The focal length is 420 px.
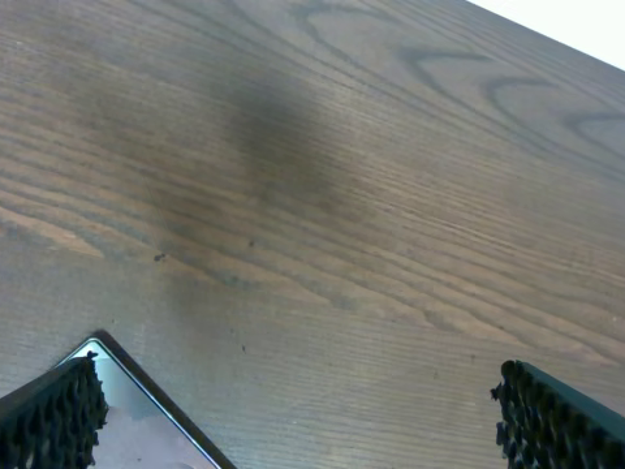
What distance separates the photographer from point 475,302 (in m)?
0.357

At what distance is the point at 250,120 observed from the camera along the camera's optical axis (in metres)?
0.335

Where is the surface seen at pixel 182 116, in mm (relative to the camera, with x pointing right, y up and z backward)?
(-98, 89, -318)

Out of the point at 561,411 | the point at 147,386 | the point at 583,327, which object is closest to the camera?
the point at 561,411

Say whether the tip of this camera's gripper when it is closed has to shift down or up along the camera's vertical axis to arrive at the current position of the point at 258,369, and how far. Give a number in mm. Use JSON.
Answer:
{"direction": "down", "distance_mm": 58}

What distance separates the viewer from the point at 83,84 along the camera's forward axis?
301 millimetres

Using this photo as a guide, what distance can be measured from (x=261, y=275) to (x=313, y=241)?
4.8 centimetres

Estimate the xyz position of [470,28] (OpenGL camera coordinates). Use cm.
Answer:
(16.6, 21.6, -44.1)

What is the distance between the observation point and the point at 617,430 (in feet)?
0.216

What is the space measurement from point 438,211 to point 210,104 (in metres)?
0.209

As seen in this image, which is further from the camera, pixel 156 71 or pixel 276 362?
pixel 156 71

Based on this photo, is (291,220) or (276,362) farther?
(291,220)

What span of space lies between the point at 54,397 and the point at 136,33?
319 mm

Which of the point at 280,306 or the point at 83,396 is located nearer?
the point at 83,396

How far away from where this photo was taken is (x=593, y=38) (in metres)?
0.475

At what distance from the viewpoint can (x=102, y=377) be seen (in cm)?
25.8

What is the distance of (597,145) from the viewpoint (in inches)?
17.99

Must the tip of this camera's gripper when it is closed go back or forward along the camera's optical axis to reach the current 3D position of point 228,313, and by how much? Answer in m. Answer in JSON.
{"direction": "forward", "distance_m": 0.197}

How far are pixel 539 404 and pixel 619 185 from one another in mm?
472

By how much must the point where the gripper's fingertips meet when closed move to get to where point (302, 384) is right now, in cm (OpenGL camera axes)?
(-0.6, -7.1, -20.0)

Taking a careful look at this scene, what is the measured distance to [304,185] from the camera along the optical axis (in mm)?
335

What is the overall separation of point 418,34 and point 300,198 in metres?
0.220

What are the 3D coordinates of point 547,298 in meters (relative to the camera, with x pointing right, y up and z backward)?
(0.213, -0.058, -0.381)

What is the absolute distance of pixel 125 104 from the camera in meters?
0.307

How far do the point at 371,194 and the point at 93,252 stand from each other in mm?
212

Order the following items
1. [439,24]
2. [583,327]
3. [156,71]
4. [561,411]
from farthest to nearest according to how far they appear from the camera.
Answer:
[439,24]
[583,327]
[156,71]
[561,411]

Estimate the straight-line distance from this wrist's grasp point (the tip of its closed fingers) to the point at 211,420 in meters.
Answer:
0.207
